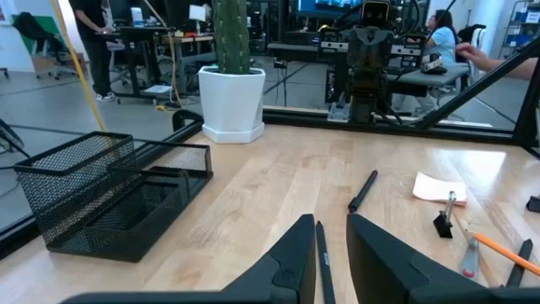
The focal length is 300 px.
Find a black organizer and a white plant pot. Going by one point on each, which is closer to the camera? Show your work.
Black organizer: pixel (110, 191), depth ≈ 35.1 cm
White plant pot: pixel (230, 91), depth ≈ 57.1 cm
Compare the depths: 35.1 < 57.1
Answer: black organizer
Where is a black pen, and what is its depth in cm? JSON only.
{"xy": [324, 256], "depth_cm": 32.1}
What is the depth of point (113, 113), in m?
3.645
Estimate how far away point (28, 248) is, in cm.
32.3
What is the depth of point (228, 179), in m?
0.485
